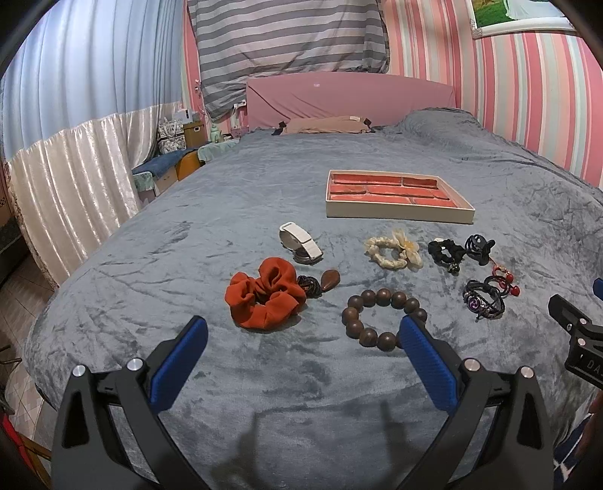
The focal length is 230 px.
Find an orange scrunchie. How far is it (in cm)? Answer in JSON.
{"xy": [275, 286], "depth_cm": 25.6}
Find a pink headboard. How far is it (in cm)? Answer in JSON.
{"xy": [384, 99], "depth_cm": 167.1}
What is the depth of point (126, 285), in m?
0.32
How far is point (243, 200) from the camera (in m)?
0.57
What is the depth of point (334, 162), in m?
0.83
